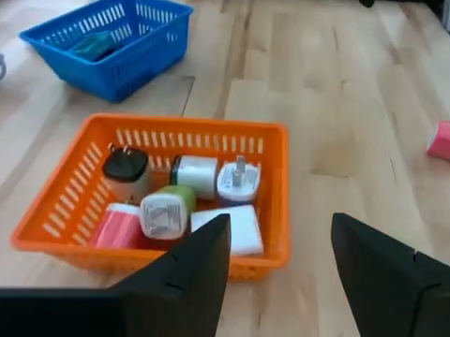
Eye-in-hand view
How far should the end effector advance along its axis to be level with the orange tray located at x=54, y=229?
1: 6.6 centimeters
2: 1.5 centimeters
3: 0.7 centimeters
4: 3.1 centimeters
1
Looking at the image, is the orange tray situated on the gripper's left or right?
1: left
2: right
1
